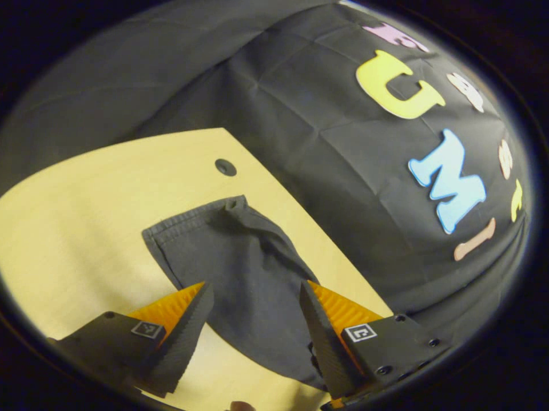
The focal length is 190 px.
Q1. How far does pixel x=337, y=161 lie from the point of view of this shot? I need it in cm. Roughly is fine. Answer in JSON.
A1. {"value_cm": 66}

Q2. Guess how far the point located at x=242, y=268 is from the lens. I need it in cm. Roughly is fine. Answer in JSON.
A2. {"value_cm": 27}

Q3. Pixel x=355, y=333 vs pixel x=128, y=222, which is nearer the lens? Answer in JSON.
A3. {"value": "pixel x=355, y=333"}

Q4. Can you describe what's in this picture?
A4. A gripper with two dark and orange fingers reaches toward a dark piece of fabric on a light wooden table, with colorful letters on black cloth beyond it.

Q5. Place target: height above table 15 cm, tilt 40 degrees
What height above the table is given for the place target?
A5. The height given for the place target is 15 cm.

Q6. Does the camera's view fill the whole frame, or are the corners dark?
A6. The corners are dark, because the view is rounded like that of a fisheye lens.

Q7. How far apart are the point located at x=242, y=268 and pixel x=287, y=290 in real space, point to point? I need it in cm. Roughly is fine. Answer in JSON.
A7. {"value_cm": 11}

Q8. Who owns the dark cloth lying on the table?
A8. I can't tell who owns it from the photo.

